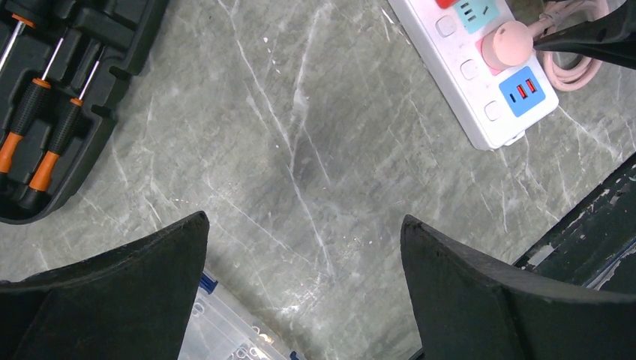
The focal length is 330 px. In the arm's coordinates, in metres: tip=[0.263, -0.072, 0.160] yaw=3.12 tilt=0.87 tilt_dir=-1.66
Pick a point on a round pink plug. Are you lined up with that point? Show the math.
Round pink plug: at (506, 45)
Going straight down, the gripper lands at: (296, 197)
Offset right in the picture ≈ 0.167 m
Offset up in the picture ≈ 0.129 m
Picture right, in the arm's axes = (cos(yaw), sin(yaw)) = (cos(3.12), sin(3.12)) = (-1.000, 0.022)
Picture up, in the arm's axes = (-sin(yaw), cos(yaw)) = (-0.022, -1.000)
Move = offset right × picture right + offset up × picture up = 0.167 × (-1.000, 0.022) + 0.129 × (-0.022, -1.000) = (-0.170, -0.125) m
Target = tip + move = (0.263, -0.072) + (-0.170, -0.125) = (0.093, -0.197) m
Distance to move = √((-0.170)² + (-0.125)²) = 0.211 m
Lined up (within 0.02 m)? 0.211 ≥ 0.02, so no
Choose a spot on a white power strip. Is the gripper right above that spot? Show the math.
White power strip: at (499, 101)
Going straight down, the gripper lands at: (296, 197)
Offset right in the picture ≈ 0.175 m
Offset up in the picture ≈ 0.088 m
Picture right, in the arm's axes = (cos(yaw), sin(yaw)) = (cos(3.12), sin(3.12)) = (-1.000, 0.022)
Picture up, in the arm's axes = (-sin(yaw), cos(yaw)) = (-0.022, -1.000)
Move = offset right × picture right + offset up × picture up = 0.175 × (-1.000, 0.022) + 0.088 × (-0.022, -1.000) = (-0.177, -0.084) m
Target = tip + move = (0.263, -0.072) + (-0.177, -0.084) = (0.086, -0.156) m
Distance to move = √((-0.177)² + (-0.084)²) = 0.196 m
Lined up (within 0.02 m)? 0.196 ≥ 0.02, so no
